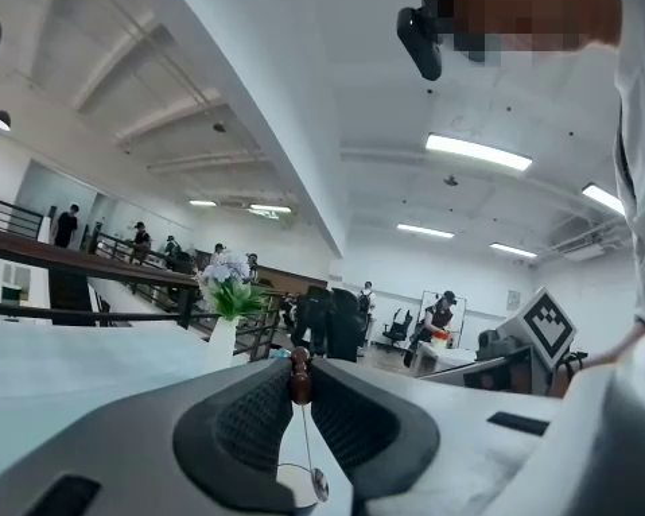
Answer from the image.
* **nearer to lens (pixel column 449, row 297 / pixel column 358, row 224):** pixel column 449, row 297
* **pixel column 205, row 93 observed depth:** 2.2 m
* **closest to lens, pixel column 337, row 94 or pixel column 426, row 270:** pixel column 337, row 94
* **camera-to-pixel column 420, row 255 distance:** 5.4 m
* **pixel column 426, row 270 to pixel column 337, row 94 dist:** 4.7 m
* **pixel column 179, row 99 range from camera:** 2.5 m
